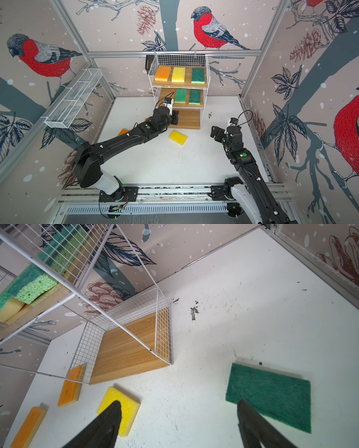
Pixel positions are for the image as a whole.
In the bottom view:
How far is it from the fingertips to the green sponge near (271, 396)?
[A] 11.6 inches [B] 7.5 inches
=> [B] 7.5 inches
